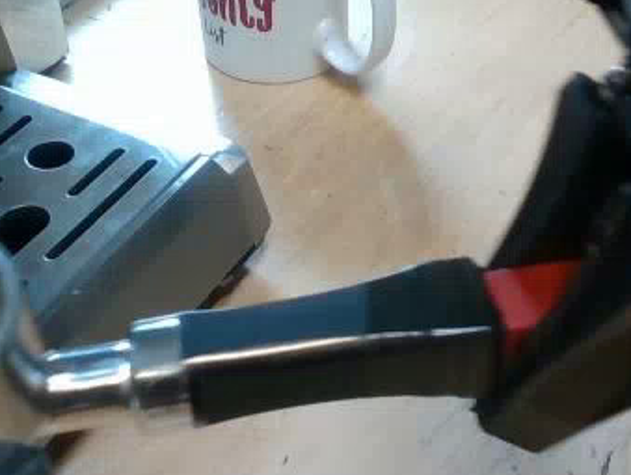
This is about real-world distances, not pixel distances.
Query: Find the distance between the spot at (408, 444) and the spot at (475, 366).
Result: 17.2 cm or so.
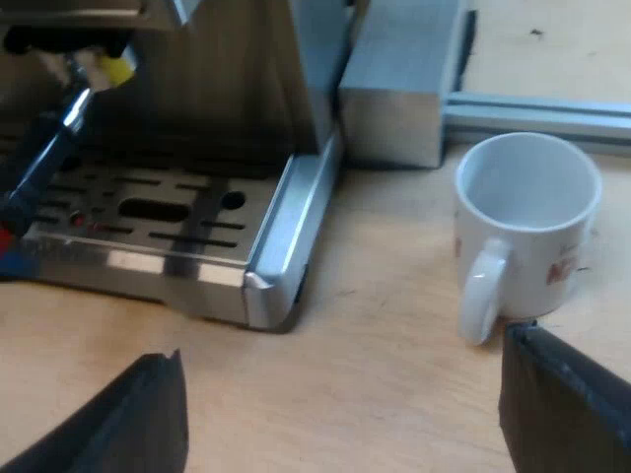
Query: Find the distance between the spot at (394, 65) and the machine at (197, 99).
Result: 15.2 cm or so.
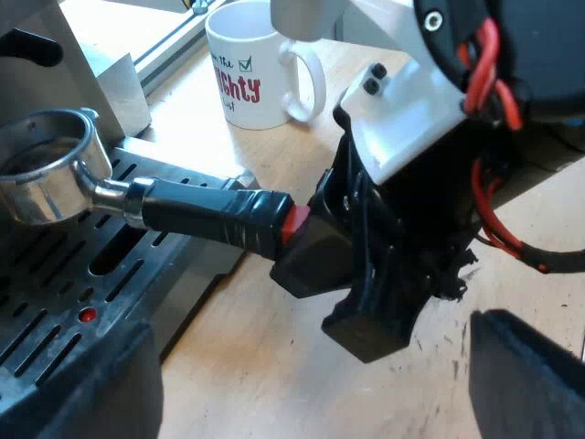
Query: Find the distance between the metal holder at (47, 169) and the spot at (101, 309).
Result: 10.9 cm or so.
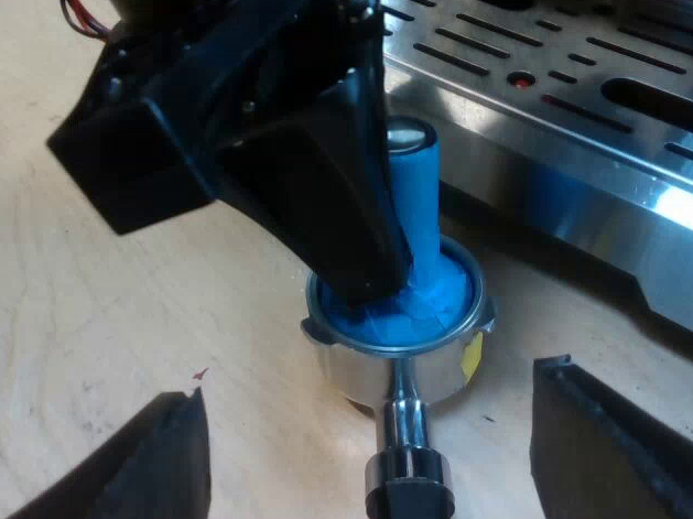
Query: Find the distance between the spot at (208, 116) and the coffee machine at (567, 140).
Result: 16.0 cm or so.
